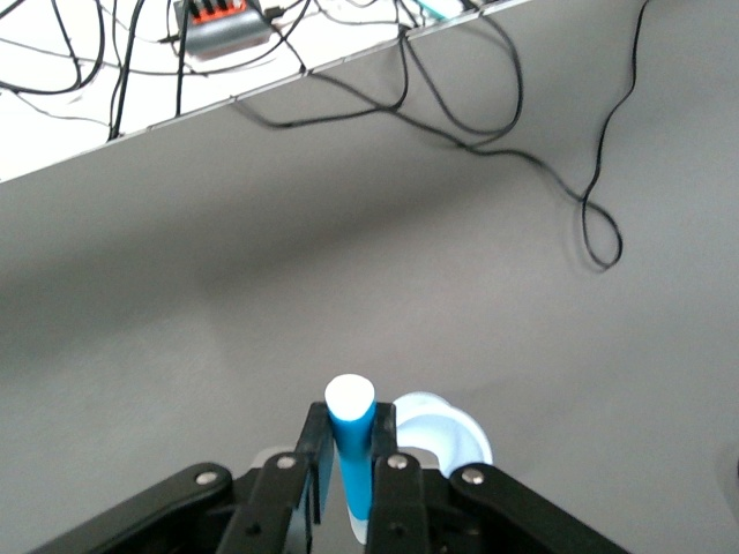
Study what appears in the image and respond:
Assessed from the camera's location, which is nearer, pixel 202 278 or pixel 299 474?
pixel 299 474

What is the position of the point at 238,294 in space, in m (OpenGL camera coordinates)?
(-0.135, -0.016, -0.449)

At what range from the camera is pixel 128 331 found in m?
0.440

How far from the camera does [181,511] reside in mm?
99

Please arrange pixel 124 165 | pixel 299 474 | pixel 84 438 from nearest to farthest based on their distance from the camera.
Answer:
1. pixel 299 474
2. pixel 84 438
3. pixel 124 165

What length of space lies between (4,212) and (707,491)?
0.758 meters

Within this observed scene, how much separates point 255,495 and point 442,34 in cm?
52.9

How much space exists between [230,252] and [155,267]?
0.252 ft

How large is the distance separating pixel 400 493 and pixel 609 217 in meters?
0.459

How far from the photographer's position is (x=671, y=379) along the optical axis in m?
0.448

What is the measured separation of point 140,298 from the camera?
446 mm

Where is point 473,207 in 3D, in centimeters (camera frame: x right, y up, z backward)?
(10.7, 7.5, -47.1)

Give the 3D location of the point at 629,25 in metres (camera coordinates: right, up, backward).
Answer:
(0.298, 0.293, -0.512)

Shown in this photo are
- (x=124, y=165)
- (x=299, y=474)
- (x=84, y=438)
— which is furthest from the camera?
(x=124, y=165)

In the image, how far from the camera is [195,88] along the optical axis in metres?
0.489

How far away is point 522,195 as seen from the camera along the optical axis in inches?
18.71

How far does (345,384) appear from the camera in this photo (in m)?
0.134

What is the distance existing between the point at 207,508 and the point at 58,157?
1.658ft

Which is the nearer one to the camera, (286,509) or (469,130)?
(286,509)

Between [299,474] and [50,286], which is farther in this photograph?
[50,286]

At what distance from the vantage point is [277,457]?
121 mm

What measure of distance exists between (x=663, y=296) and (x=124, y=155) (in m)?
0.586

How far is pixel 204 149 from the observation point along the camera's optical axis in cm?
47.4
